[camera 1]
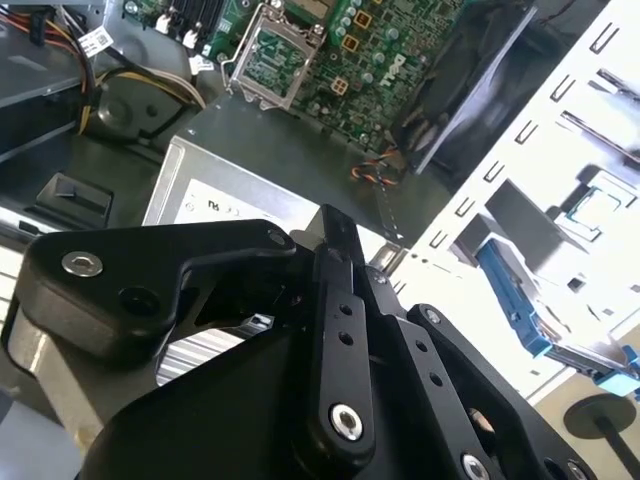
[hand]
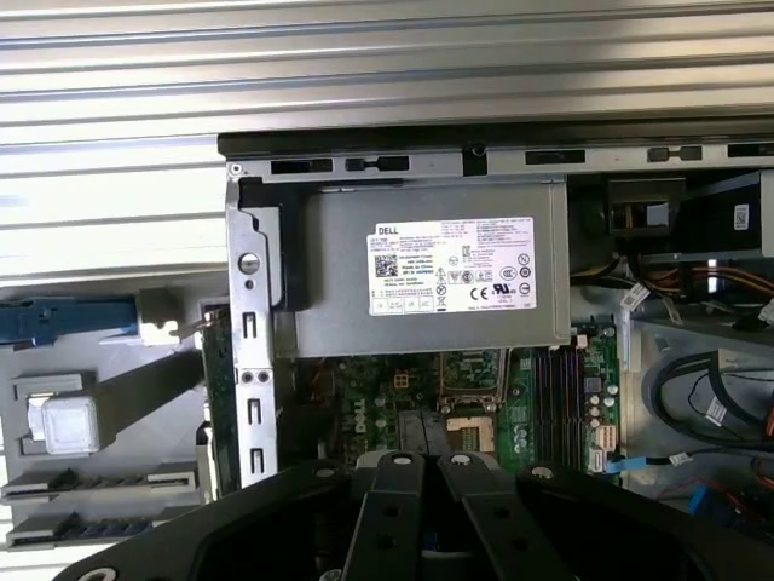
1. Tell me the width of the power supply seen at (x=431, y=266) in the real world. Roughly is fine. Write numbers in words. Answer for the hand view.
Seventy-eight millimetres.
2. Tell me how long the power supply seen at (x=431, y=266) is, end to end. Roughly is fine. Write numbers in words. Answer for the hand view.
One hundred twenty-one millimetres.
